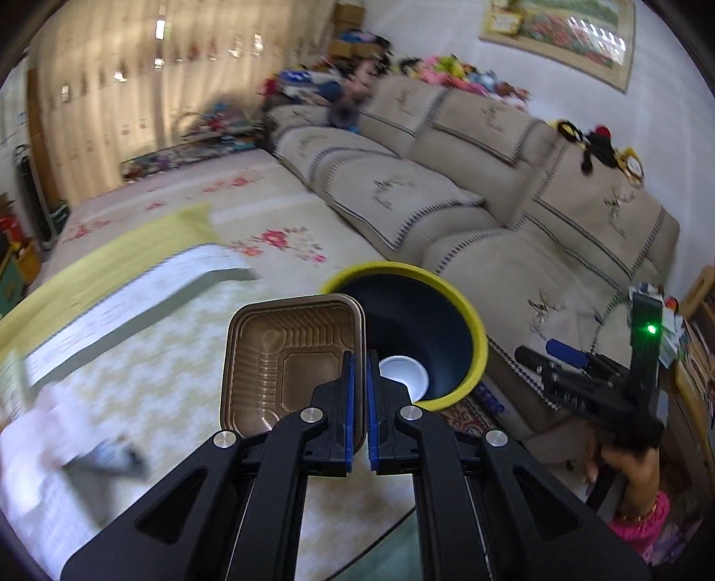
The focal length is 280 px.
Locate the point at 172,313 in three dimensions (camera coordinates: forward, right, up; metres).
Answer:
(0.237, -0.187, -0.020)

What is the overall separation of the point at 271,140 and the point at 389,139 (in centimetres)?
88.5

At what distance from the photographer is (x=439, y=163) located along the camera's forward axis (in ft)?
4.438

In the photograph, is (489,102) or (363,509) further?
(489,102)

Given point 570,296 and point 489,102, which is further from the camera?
point 489,102

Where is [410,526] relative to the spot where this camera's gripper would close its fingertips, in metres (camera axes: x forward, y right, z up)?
(0.014, 0.041, -0.134)

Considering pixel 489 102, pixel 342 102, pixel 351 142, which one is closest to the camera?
pixel 489 102

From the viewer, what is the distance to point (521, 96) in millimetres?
1032

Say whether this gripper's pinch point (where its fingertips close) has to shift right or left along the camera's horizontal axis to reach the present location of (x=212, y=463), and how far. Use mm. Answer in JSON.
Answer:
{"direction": "left", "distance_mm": 34}

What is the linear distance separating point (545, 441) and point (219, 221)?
1684mm

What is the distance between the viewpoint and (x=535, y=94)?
981 mm

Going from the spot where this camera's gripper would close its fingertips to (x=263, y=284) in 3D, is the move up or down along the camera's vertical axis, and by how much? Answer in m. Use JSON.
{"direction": "up", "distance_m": 0.046}

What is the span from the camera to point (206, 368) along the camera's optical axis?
210mm

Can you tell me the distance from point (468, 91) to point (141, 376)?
1.842 metres

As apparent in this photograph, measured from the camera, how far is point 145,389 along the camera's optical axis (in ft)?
0.590

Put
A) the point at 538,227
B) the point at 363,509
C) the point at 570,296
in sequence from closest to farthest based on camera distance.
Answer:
the point at 363,509, the point at 570,296, the point at 538,227

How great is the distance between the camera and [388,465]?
2.38 inches

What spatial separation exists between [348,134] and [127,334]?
1.794 metres

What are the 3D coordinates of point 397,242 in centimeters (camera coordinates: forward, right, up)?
(101.4, 15.8, 19.7)

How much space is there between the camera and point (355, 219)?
3.998 ft

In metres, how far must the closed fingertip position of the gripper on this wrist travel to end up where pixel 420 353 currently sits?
0.364

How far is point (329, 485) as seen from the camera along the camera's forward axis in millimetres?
163

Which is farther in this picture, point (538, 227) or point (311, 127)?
point (311, 127)

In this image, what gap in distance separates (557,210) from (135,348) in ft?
4.461

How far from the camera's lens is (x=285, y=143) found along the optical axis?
161.0 centimetres

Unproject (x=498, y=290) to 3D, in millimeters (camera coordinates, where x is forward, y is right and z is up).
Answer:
(758, 438, 12)

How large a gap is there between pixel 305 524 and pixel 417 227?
944 millimetres
